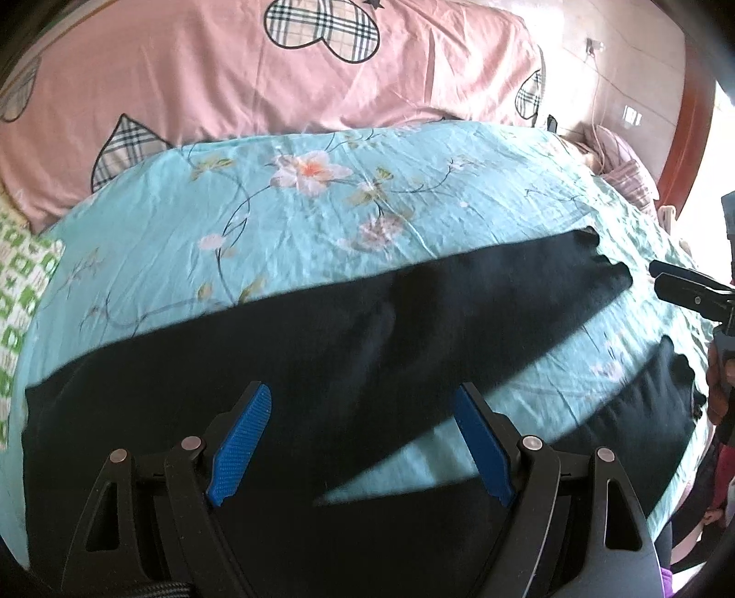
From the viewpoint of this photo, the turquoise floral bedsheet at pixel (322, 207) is 12.3 inches away.
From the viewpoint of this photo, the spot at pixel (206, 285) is 9.3 inches away.
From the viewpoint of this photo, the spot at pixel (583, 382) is 6.6 inches away.
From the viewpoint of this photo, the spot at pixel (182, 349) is 7.4 inches away.
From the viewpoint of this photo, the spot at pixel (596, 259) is 9.6 inches away.
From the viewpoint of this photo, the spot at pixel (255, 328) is 7.9 inches away.
